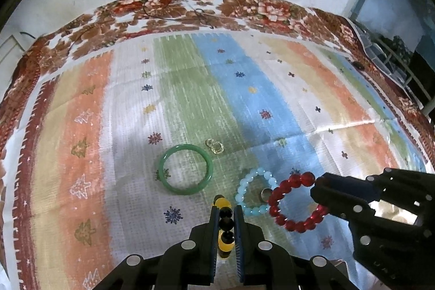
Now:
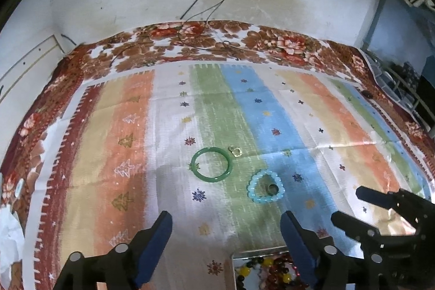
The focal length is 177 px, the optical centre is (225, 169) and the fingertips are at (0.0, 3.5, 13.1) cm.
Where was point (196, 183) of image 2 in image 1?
[168, 199]
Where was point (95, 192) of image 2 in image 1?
[56, 222]
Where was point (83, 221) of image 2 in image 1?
[53, 259]
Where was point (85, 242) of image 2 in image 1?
[61, 284]
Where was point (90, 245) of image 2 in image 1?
[66, 289]
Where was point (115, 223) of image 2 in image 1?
[83, 261]
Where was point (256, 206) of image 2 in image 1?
[247, 220]
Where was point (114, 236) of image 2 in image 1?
[85, 277]
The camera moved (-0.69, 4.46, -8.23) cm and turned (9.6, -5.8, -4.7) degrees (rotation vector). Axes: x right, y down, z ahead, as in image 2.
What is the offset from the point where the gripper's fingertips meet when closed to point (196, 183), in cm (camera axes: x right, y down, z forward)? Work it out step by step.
Match in image 1: (168, 199)
Lens distortion: small
With the camera's turn undone = (168, 199) rotated by (-9.6, 5.8, 4.7) degrees = (182, 225)
Shift in y = 225 - 183 = 42 px
Pixels from centre = 225 - 169 = 56 px
Depth = (focal length * move down - pixels from centre * move ahead) / shift = (177 * 4.46 - 56 * (-8.23)) / 42 = (789.42 - (-460.88)) / 42 = 1250.3 / 42 = 29.8 cm
Right of the camera ~ -5.0 cm
Down from the camera ~ 2.5 cm
From the fingertips = (right, down, depth) - fingertips = (-5.0, 2.5, 29.8) - (0.0, 3.5, 13.1) = (-5.0, -1.0, 16.7) cm
Between the fingers? no
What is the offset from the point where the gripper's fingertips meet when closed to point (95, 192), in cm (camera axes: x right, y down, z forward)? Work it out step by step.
Match in image 1: (56, 222)
Lens distortion: too large to triangulate
Estimated depth ~ 25.5 cm
Right of the camera ~ -23.6 cm
Down from the camera ~ 4.3 cm
From the fingertips = (right, down, depth) - fingertips = (-23.6, 4.3, 25.5) - (0.0, 3.5, 13.1) = (-23.6, 0.8, 12.4) cm
Between the fingers? no
